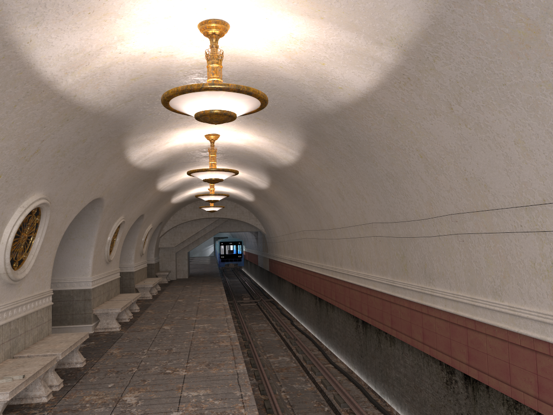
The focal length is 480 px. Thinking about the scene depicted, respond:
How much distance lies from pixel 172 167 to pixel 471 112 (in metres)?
8.88

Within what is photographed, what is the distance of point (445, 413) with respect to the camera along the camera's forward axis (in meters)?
6.36

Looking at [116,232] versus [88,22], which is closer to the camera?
[88,22]

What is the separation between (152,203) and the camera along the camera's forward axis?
1533 centimetres

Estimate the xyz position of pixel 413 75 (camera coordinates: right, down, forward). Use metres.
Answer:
(1.26, -1.21, 4.39)

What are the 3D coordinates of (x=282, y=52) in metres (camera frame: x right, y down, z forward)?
(0.06, -1.66, 5.11)

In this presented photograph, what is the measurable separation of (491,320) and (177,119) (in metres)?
5.44

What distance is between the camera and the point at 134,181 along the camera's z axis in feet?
35.2

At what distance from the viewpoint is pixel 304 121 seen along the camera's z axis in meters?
7.20

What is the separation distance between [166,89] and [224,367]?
4204mm

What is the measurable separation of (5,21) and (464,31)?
10.8ft

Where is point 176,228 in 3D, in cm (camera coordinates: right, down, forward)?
(-505, 108, 2414)

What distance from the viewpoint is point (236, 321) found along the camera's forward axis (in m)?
17.6

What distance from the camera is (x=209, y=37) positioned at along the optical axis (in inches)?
180

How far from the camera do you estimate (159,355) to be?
8.25 m

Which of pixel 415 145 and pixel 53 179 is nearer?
pixel 415 145

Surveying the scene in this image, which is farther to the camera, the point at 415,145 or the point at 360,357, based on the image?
the point at 360,357

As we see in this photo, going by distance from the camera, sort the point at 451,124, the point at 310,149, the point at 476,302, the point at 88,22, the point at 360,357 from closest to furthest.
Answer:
the point at 88,22 < the point at 451,124 < the point at 476,302 < the point at 310,149 < the point at 360,357

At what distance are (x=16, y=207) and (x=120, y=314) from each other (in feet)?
21.8

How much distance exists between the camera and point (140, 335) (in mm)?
10085

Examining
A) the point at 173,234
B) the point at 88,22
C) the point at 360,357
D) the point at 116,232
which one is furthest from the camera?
the point at 173,234

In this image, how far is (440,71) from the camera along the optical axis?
4.08 metres

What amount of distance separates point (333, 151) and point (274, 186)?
237 inches
